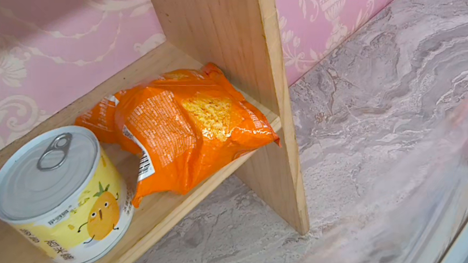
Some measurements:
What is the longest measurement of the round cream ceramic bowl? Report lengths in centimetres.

Not in view.

